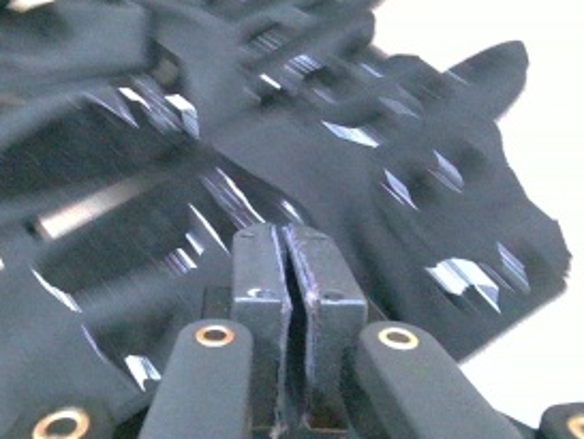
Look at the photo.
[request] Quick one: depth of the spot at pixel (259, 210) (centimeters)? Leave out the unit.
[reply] 13.9
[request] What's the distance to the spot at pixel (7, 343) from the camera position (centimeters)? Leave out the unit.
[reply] 10.8
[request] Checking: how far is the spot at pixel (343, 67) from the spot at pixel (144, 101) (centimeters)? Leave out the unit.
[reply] 7.3
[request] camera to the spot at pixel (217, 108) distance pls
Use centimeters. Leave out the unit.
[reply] 16.1
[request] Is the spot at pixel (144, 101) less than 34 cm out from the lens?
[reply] yes
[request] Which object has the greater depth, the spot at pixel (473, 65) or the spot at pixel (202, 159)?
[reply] spot at pixel (473, 65)
